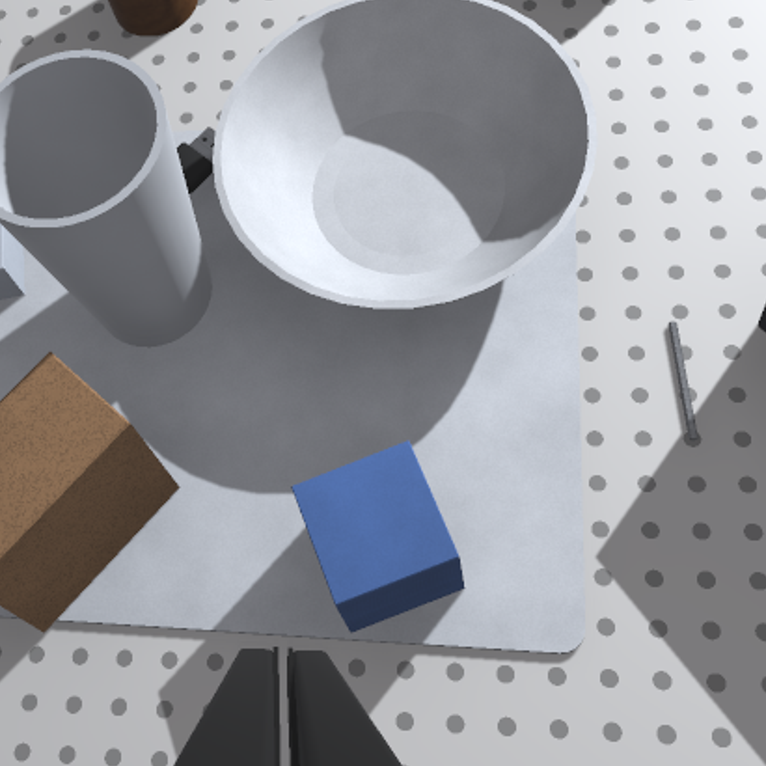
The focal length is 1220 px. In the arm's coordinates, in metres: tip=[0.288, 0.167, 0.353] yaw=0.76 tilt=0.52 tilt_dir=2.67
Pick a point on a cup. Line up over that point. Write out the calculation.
Cup: pixel (77, 161)
Where the gripper would land: below the picture
Offset right in the picture: about -0.112 m
Offset up in the picture: about 0.211 m
Picture right, in the arm's axes = (cos(yaw), sin(yaw)) = (cos(0.76), sin(0.76)) = (0.725, 0.689)
Picture up, in the arm's axes = (-sin(yaw), cos(yaw)) = (-0.689, 0.725)
Move = offset right * picture right + offset up * picture up = -0.112 * (0.725, 0.689) + 0.211 * (-0.689, 0.725) = (-0.227, 0.076) m
Target = tip + move = (0.288, 0.167) + (-0.227, 0.076) = (0.061, 0.243) m
Distance to move = sqrt((-0.227)^2 + 0.076^2) = 0.239 m
Lined up already (within 0.02 m)? 0.239 >= 0.02, so no
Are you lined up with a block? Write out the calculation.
Block: pixel (379, 537)
Where the gripper would land: below the picture
Offset right in the picture: about -0.009 m
Offset up in the picture: about 0.079 m
Picture right, in the arm's axes = (cos(yaw), sin(yaw)) = (cos(0.76), sin(0.76)) = (0.725, 0.689)
Picture up, in the arm's axes = (-sin(yaw), cos(yaw)) = (-0.689, 0.725)
Move = offset right * picture right + offset up * picture up = -0.009 * (0.725, 0.689) + 0.079 * (-0.689, 0.725) = (-0.061, 0.051) m
Target = tip + move = (0.288, 0.167) + (-0.061, 0.051) = (0.227, 0.218) m
Distance to move = sqrt((-0.061)^2 + 0.051^2) = 0.080 m
Lined up (within 0.02 m)? 0.080 >= 0.02, so no
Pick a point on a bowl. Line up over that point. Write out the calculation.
Bowl: pixel (405, 148)
Where the gripper would land: below the picture
Offset right in the picture: about 0.001 m
Offset up in the picture: about 0.245 m
Picture right, in the arm's axes = (cos(yaw), sin(yaw)) = (cos(0.76), sin(0.76)) = (0.725, 0.689)
Picture up, in the arm's axes = (-sin(yaw), cos(yaw)) = (-0.689, 0.725)
Move = offset right * picture right + offset up * picture up = 0.001 * (0.725, 0.689) + 0.245 * (-0.689, 0.725) = (-0.168, 0.178) m
Target = tip + move = (0.288, 0.167) + (-0.168, 0.178) = (0.120, 0.345) m
Distance to move = sqrt((-0.168)^2 + 0.178^2) = 0.245 m
Lined up already (within 0.02 m)? 0.245 >= 0.02, so no
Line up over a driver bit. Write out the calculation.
Driver bit: pixel (683, 381)
Where the gripper would land: below the picture
Offset right in the picture: about 0.093 m
Offset up in the picture: about 0.142 m
Picture right, in the arm's axes = (cos(yaw), sin(yaw)) = (cos(0.76), sin(0.76)) = (0.725, 0.689)
Picture up, in the arm's axes = (-sin(yaw), cos(yaw)) = (-0.689, 0.725)
Move = offset right * picture right + offset up * picture up = 0.093 * (0.725, 0.689) + 0.142 * (-0.689, 0.725) = (-0.030, 0.167) m
Target = tip + move = (0.288, 0.167) + (-0.030, 0.167) = (0.258, 0.334) m
Distance to move = sqrt((-0.030)^2 + 0.167^2) = 0.170 m
Lined up already (within 0.02 m)? 0.170 >= 0.02, so no
